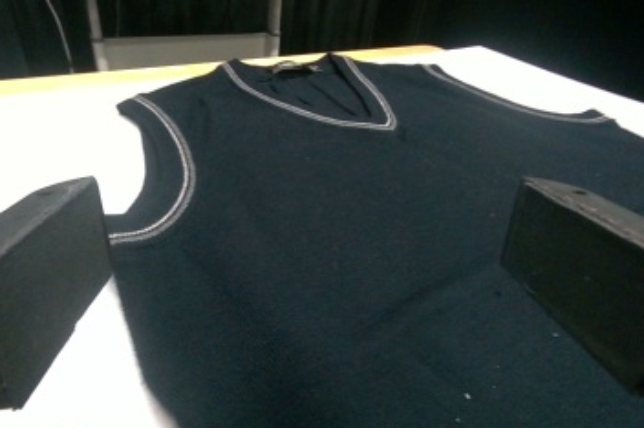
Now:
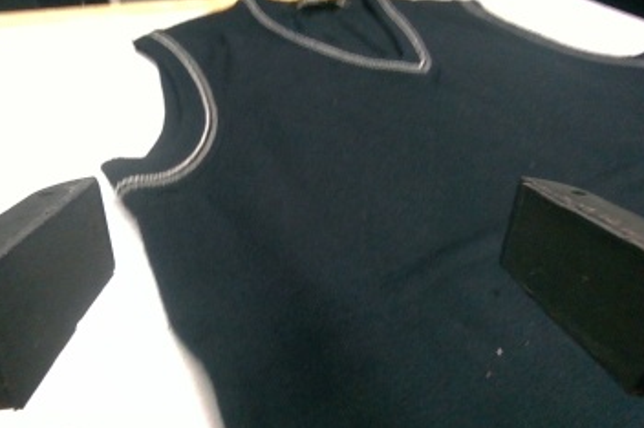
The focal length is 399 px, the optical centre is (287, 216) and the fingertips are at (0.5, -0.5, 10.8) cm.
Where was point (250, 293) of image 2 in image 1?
[223, 345]
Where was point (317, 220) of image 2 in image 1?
[290, 272]
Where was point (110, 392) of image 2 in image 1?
out of view
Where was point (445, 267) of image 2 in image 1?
[413, 315]
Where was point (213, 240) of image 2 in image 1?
[188, 294]
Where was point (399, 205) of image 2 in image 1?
[369, 256]
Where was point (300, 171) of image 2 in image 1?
[274, 225]
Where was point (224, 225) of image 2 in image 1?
[199, 279]
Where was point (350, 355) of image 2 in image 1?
[321, 404]
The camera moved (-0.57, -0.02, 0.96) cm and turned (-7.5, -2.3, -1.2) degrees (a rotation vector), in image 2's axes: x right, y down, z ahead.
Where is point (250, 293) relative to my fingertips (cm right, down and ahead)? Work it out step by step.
In image 1: (223, 345)
Lens distortion: small, but there's too little parallax to triangulate reliably
Depth by eye ≈ 16.6 cm
Right of the camera = (x − centre x) × depth / focal length = (250 − 287) × 16.6 / 399 = -1.5 cm
Down from the camera = (y − centre y) × depth / focal length = (293 − 216) × 16.6 / 399 = 3.2 cm
Offset = (right, down, depth) − fingertips = (-1.5, 3.2, 16.6) − (0.5, -0.5, 10.8) = (-2.0, 3.7, 5.8) cm
Between the fingers? no
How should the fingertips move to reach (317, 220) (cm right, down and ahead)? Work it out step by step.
In image 1: (290, 272)
Lens distortion: small
Without the rotation = (290, 272) rotated by (7.5, 2.3, 1.2) degrees = (305, 220)
Parallax in x = 305 − 317 = -12 px
Pixels from centre = 305 − 287 = 18 px
Depth = (focal length × move right − pixels from centre × move ahead) / parallax = (399 × (-0.57) − 18 × 0.96) / (-12) = (-227.43 − 17.28) / (-12) = -244.71 / (-12) = 20.4 cm
Right of the camera = (x − centre x) × depth / focal length = (317 − 287) × 20.4 / 399 = 1.5 cm
Down from the camera = (y − centre y) × depth / focal length = (220 − 216) × 20.4 / 399 = 0.2 cm
Offset = (right, down, depth) − fingertips = (1.5, 0.2, 20.4) − (0.5, -0.5, 10.8) = (1.0, 0.7, 9.6) cm
Between the fingers? no
